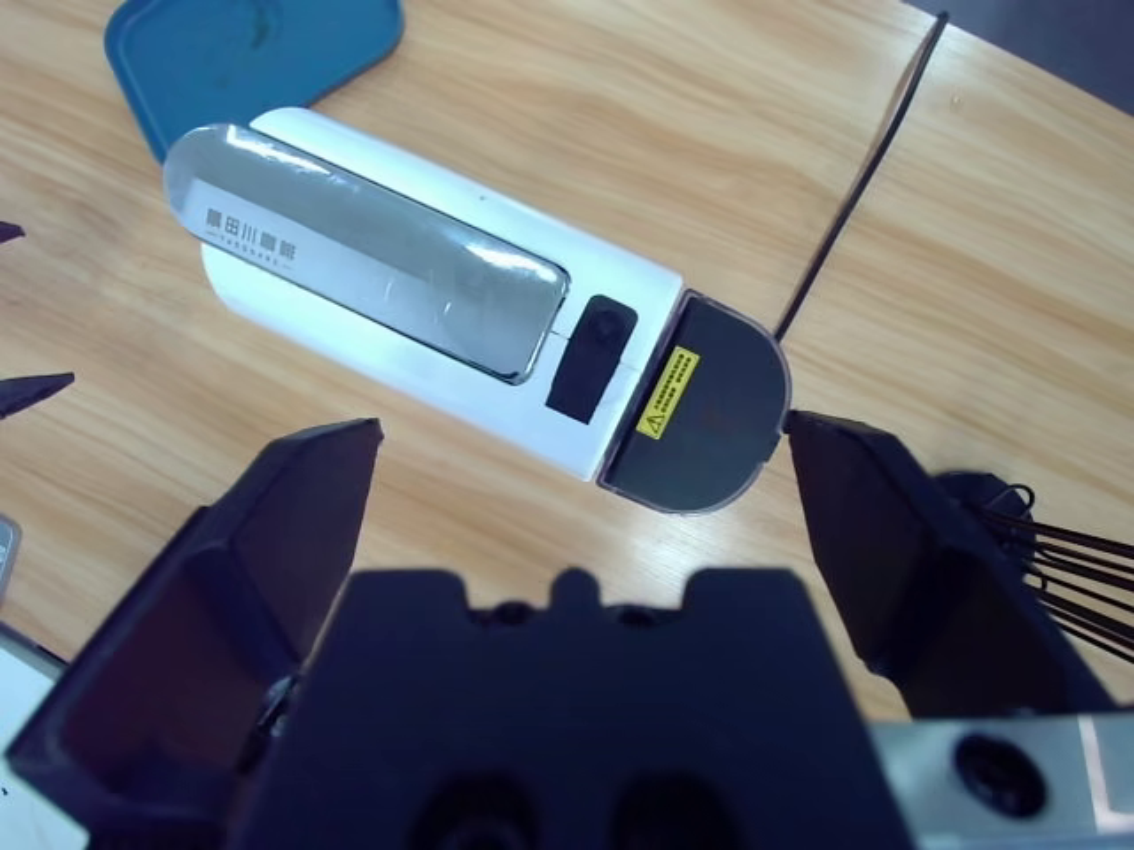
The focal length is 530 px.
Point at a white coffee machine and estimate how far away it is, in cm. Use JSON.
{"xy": [427, 293], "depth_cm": 20.5}
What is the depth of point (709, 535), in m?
0.42
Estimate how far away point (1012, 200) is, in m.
0.39
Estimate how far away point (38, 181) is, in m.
0.44
